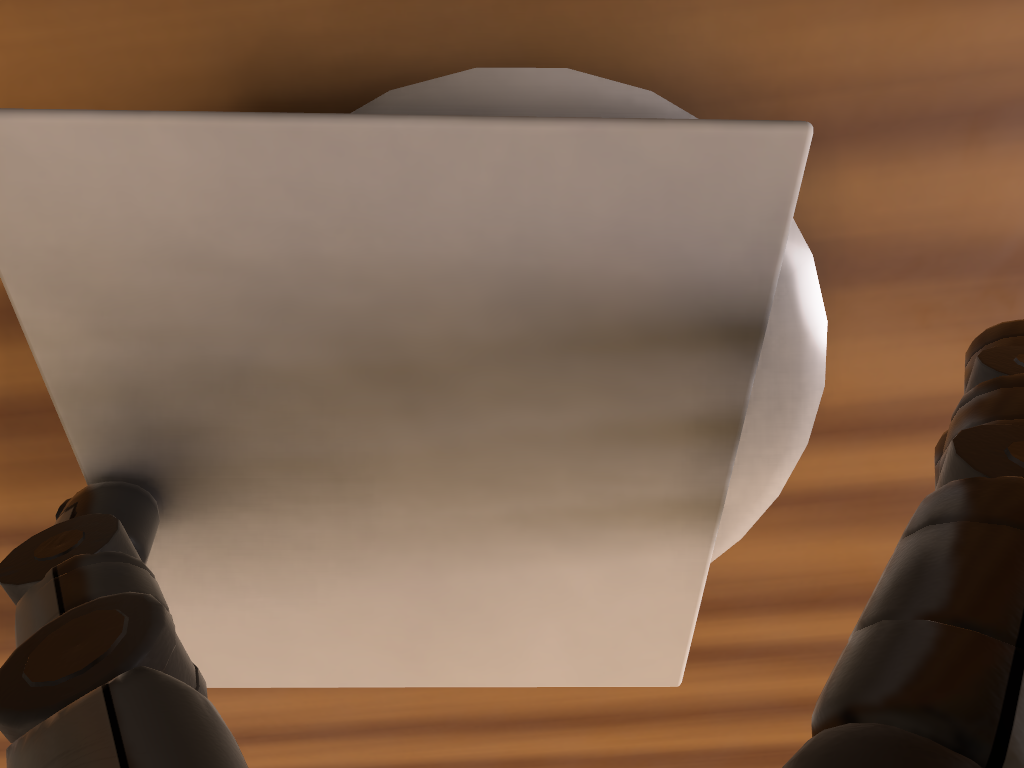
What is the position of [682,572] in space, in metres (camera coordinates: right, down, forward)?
(0.047, 0.052, 0.142)

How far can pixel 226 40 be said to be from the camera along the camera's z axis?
0.150 meters

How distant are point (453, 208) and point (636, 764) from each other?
1.141 ft

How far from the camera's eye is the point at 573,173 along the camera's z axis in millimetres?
97

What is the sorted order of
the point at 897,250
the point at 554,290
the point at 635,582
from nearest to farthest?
1. the point at 554,290
2. the point at 635,582
3. the point at 897,250

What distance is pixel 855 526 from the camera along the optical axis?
0.767ft

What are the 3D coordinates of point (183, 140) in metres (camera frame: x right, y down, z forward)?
(-0.060, -0.044, 0.094)

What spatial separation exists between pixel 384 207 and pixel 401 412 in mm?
45

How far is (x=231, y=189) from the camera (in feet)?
0.321

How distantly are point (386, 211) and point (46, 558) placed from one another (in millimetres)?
91

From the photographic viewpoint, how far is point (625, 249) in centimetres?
10.4

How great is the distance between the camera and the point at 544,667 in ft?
0.519

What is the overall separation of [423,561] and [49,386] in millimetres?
95

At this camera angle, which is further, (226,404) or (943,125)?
(943,125)

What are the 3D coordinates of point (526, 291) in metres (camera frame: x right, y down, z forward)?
(0.003, -0.019, 0.107)

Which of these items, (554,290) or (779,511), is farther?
(779,511)

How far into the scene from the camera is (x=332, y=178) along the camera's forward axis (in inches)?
3.83

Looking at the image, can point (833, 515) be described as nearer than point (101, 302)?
No

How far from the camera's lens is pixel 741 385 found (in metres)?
0.117

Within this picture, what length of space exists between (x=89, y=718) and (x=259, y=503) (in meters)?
0.066

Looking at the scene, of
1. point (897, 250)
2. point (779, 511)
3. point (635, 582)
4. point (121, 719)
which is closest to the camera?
point (121, 719)

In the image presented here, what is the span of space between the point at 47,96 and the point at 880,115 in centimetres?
25.4

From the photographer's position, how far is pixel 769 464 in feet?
0.518
